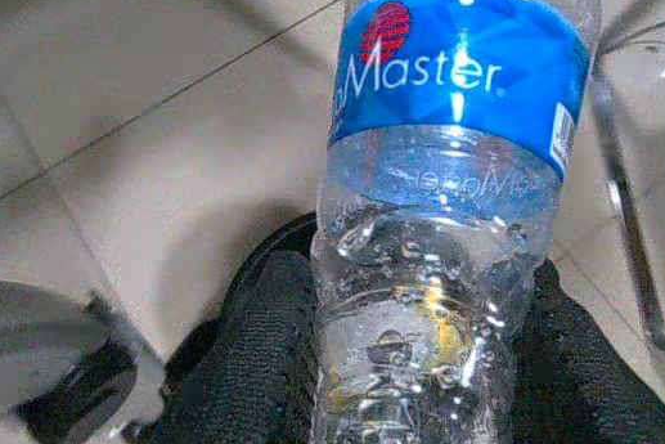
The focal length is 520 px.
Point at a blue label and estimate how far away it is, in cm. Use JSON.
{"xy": [464, 70], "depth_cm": 8.2}
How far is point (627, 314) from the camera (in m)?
0.70
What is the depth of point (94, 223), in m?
0.75
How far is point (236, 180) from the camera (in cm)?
76.6
